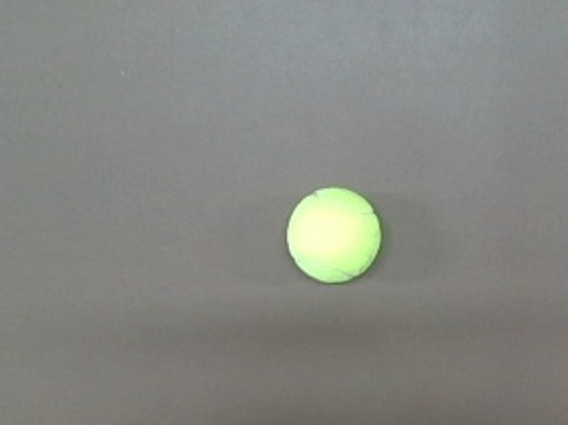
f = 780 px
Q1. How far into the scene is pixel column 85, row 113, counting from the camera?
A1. Pixel column 85, row 113 lies at roughly 59.0 cm from the camera.

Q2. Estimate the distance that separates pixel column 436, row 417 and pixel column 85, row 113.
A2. Pixel column 436, row 417 and pixel column 85, row 113 sit about 34.6 cm from each other.

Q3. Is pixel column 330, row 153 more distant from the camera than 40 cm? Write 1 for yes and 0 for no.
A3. 1

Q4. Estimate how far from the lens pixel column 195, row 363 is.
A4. Relative to the camera, pixel column 195, row 363 sits at a depth of 59.9 cm.

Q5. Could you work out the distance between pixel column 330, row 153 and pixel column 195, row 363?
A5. The estimated distance from pixel column 195, row 363 to pixel column 330, row 153 is 19.0 cm.

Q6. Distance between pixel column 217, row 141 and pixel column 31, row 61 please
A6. distance from pixel column 217, row 141 to pixel column 31, row 61 is roughly 14.3 cm

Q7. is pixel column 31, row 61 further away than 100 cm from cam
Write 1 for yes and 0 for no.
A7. 0

